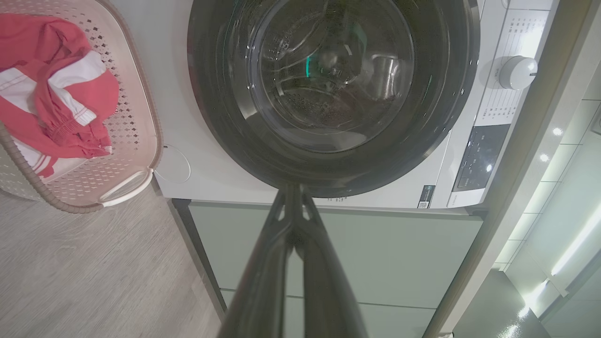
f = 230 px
(1) which of pixel (288, 71) and pixel (216, 11) does the camera see from farther away
A. pixel (216, 11) B. pixel (288, 71)
Solution: B
(2) whats closer to the camera pixel (371, 155) or pixel (134, 188)
A. pixel (134, 188) B. pixel (371, 155)
Solution: A
(3) Guess how far the door at pixel (329, 94) is from the lens.
A. 808 mm B. 1347 mm C. 485 mm
Solution: C
(4) Find out if pixel (324, 139) is farther than 1000 mm from the camera
A. No B. Yes
Solution: A
(5) What depth would a depth sensor at the camera report for pixel (132, 118)?
A. 885 mm B. 231 mm C. 118 mm D. 453 mm
Solution: D
